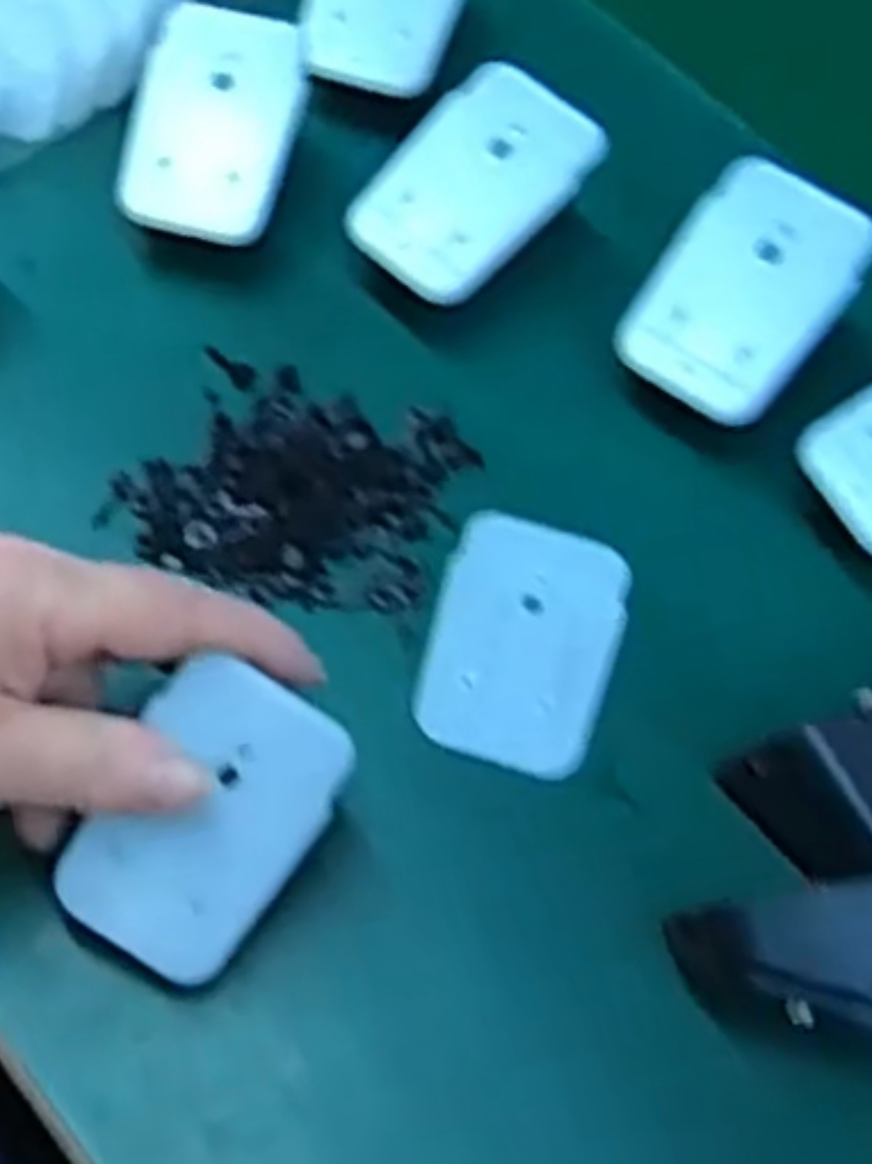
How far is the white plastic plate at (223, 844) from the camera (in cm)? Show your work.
Opposite edges: (288, 688), (114, 949)
True size ≈ 7.1 cm
Size in pixels = √((288 - 114)² + (949 - 688)²) = 314 px
Focal length ≈ 1510 px
Depth = focal length × true size / size in pixels = 1510 × 7.1 / 314 = 34.1 cm
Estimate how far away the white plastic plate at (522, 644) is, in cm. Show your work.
Opposite edges: (552, 527), (483, 761)
True size ≈ 6.5 cm
Size in pixels = √((552 - 483)² + (761 - 527)²) = 244 px
Depth = focal length × true size / size in pixels = 1510 × 6.5 / 244 = 40.2 cm
